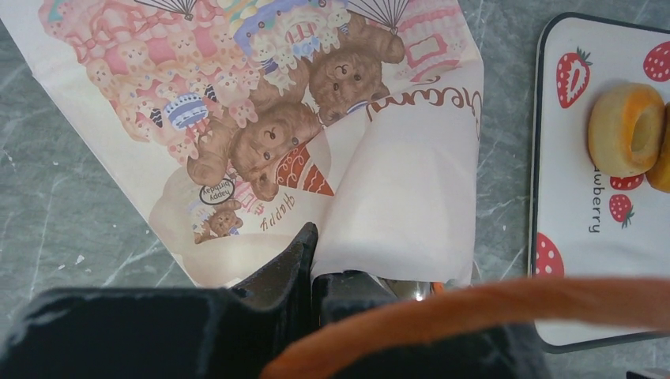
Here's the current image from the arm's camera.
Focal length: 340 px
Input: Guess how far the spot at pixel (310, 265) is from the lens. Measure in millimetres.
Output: Around 106 mm
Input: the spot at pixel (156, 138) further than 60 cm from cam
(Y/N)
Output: N
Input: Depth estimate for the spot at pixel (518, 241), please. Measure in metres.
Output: Around 0.357 m
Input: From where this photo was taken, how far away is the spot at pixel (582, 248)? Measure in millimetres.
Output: Around 378 mm
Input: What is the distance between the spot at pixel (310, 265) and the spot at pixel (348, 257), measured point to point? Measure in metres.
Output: Around 0.018 m
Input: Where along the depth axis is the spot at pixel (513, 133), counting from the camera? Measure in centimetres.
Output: Around 35.0 cm
